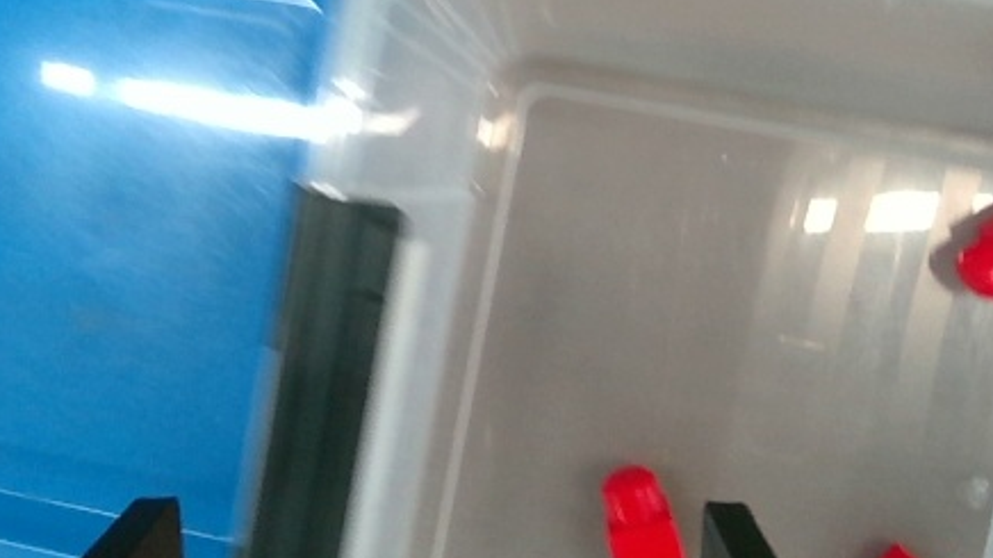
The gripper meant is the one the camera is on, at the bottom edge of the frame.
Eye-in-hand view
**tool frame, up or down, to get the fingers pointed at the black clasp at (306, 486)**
down

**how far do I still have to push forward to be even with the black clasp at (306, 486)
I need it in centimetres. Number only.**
10.6

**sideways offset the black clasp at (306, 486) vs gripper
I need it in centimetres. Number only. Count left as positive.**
4.9

